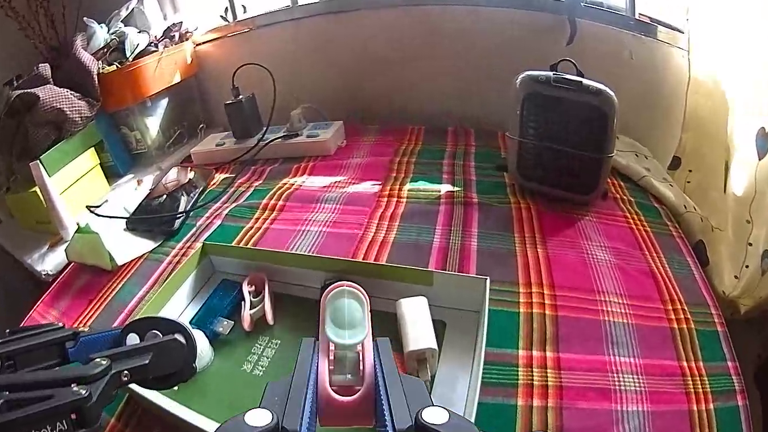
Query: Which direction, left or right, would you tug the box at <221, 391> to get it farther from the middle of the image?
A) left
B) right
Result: A
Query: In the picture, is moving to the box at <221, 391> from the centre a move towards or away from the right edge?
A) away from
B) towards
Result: A
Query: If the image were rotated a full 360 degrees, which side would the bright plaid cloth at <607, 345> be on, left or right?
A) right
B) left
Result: A
